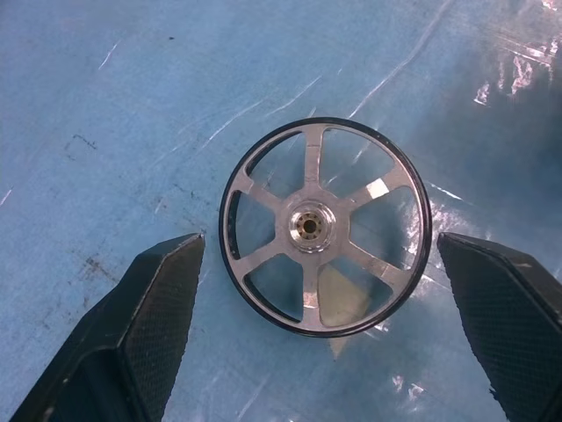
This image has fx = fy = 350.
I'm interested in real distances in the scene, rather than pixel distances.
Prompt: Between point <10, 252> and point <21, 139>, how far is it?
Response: ~0.067m

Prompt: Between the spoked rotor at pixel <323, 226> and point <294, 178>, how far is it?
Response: ~0.043m

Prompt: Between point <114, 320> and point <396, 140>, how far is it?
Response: ~0.141m

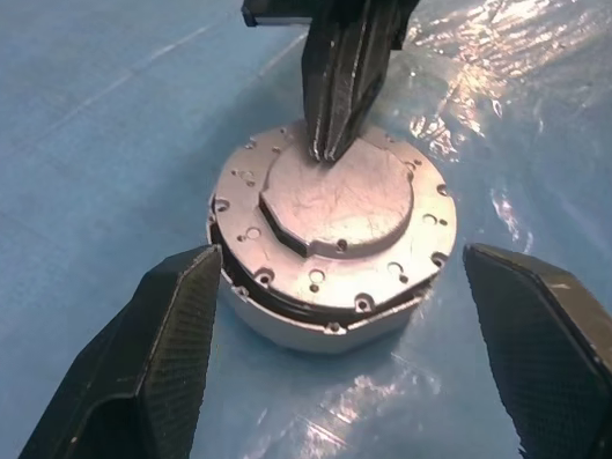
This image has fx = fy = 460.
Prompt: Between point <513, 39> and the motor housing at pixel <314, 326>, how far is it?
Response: ~0.281m

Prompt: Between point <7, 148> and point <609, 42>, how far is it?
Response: ~0.404m

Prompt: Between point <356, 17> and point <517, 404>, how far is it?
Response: ~0.146m

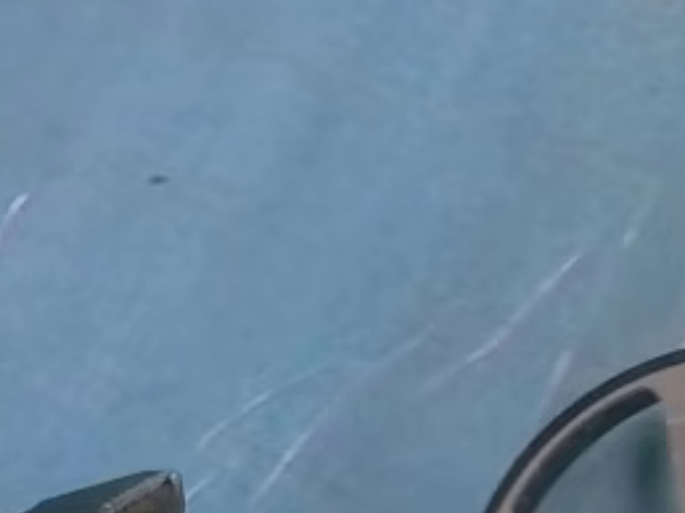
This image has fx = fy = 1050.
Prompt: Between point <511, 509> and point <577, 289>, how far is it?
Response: ~0.044m

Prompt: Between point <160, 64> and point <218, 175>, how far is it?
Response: ~0.034m

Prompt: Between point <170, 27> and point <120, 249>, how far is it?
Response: ~0.054m

